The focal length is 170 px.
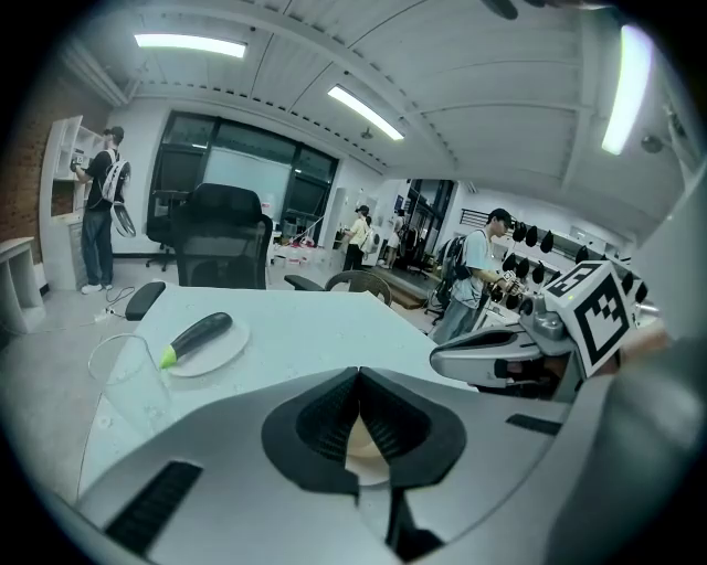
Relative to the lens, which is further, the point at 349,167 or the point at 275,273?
the point at 349,167

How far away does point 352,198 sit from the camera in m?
3.191

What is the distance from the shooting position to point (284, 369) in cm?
25.6

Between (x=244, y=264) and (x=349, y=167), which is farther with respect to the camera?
(x=349, y=167)

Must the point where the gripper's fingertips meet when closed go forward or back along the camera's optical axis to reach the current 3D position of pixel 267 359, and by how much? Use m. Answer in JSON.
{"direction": "forward", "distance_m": 0.152}

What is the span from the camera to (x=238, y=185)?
2443 mm

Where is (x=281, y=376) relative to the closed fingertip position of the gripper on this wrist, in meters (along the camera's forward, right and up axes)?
(0.129, -0.130, -0.095)

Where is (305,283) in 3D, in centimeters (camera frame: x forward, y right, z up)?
(69.1, -21.5, 1.2)

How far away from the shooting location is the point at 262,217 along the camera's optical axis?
0.786 m

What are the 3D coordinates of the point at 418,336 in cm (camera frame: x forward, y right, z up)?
(48.0, 18.7, -15.3)

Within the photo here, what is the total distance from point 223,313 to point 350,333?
0.940 feet

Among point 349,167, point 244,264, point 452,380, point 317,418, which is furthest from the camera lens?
point 349,167

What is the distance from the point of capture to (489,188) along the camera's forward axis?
4.315m

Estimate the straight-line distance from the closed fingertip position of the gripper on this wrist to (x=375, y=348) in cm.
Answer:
28.9

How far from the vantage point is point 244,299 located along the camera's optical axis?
407 mm

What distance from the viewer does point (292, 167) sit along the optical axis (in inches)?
113.39

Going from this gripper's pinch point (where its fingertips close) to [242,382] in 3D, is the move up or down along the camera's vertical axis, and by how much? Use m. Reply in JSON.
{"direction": "down", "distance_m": 0.092}

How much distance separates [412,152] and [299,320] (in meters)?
3.734

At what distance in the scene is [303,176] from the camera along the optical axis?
3091 mm

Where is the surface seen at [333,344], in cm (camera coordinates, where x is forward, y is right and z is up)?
(35.4, -5.1, -13.0)

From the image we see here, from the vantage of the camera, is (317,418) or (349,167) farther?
(349,167)

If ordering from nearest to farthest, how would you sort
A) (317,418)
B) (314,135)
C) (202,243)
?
(317,418)
(202,243)
(314,135)

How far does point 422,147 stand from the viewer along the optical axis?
236.4cm

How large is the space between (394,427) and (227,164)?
3881 millimetres

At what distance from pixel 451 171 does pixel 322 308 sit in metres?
3.598

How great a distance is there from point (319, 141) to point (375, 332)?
12.382ft

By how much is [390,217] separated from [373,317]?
437.0 cm
